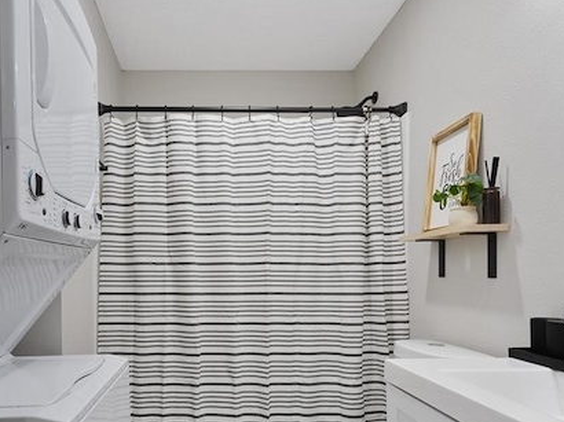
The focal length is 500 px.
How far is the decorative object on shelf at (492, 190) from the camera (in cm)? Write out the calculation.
Endpoints: (493, 156), (493, 223)
True span: about 22.9 cm
Span in pixels = 223 - 156 = 67 px
Depth = focal length * true span / span in pixels = 500 * 22.9 / 67 = 170.9 cm
